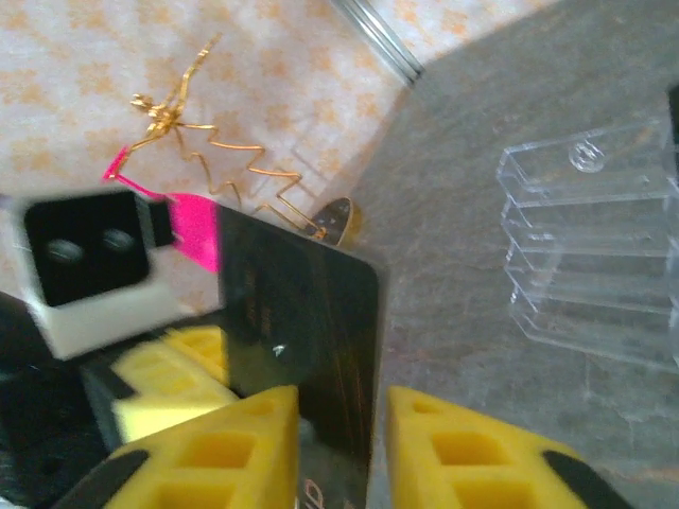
Which is further off, the spot at 479,416 or the spot at 415,349? Answer in a sentence. In terms of distance to the camera, between the spot at 479,416 and the spot at 415,349 the larger belongs to the spot at 415,349.
If you stretched a string from the spot at 479,416 straight to the spot at 415,349, how long would it be (centimeters)? Round it. Answer in a sentence. The distance of the spot at 479,416 from the spot at 415,349 is about 33 centimetres.
The spot at 384,365 from the spot at 163,71, distance (centimeters)? Round it. Answer in a sentence. A straight line from the spot at 384,365 to the spot at 163,71 would be 56 centimetres long.
Which of the spot at 163,71 and the spot at 303,40 is the camera farther from? Answer in a sentence. Between the spot at 163,71 and the spot at 303,40, the more distant from the lens is the spot at 303,40.
Give me the range from the camera to the spot at 34,202. I need it in centimeters. Round it. Answer in a sentence. The estimated depth of the spot at 34,202 from the camera is 14 centimetres.
How far away from the viewer does the spot at 389,180 sit (centimeters)? Round it. Answer in a sentence. Seen from the camera, the spot at 389,180 lies at a depth of 63 centimetres.
The spot at 384,365 is how far from the camera (centimeters)? Round it. Answer in a sentence. The depth of the spot at 384,365 is 41 centimetres.
